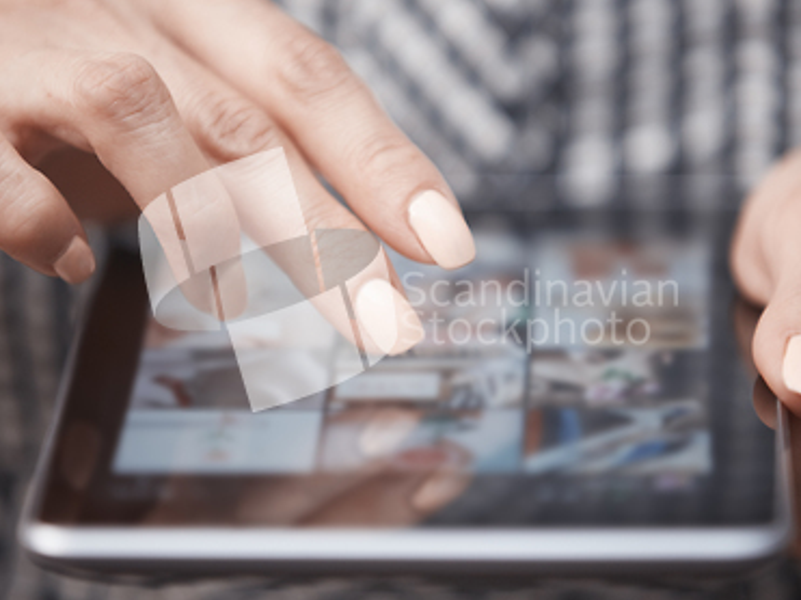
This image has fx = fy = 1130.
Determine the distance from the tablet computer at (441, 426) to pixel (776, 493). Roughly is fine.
about 6 centimeters

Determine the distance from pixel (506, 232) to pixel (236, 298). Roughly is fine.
about 7 centimeters

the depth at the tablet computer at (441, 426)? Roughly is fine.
about 20 centimeters

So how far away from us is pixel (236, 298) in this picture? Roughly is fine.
about 20 centimeters

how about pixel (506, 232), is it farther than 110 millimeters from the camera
yes

